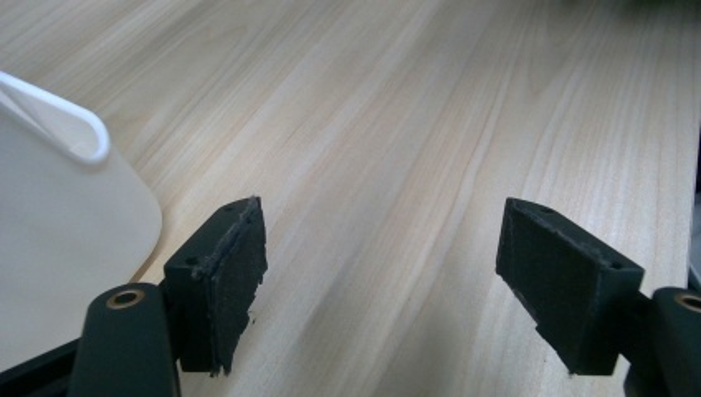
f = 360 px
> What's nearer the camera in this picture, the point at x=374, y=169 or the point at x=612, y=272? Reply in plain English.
Between the point at x=374, y=169 and the point at x=612, y=272, the lens is nearest to the point at x=612, y=272.
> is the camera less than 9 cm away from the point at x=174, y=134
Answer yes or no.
no
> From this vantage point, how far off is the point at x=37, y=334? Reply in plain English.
In camera coordinates, the point at x=37, y=334 has a depth of 11.5 cm.
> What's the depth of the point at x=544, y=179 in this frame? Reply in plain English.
The image puts the point at x=544, y=179 at a depth of 15.2 cm.
